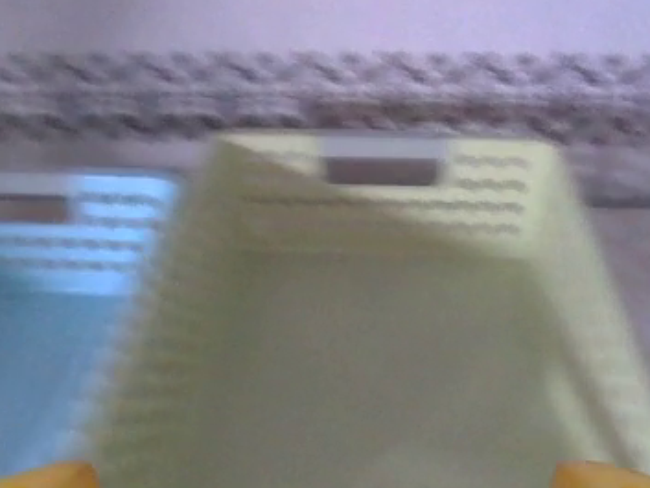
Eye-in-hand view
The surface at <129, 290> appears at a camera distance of 32.6 cm.
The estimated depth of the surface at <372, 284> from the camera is 45.1 cm.
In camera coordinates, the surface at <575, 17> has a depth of 47.4 cm.
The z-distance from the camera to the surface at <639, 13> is 47.1 cm.
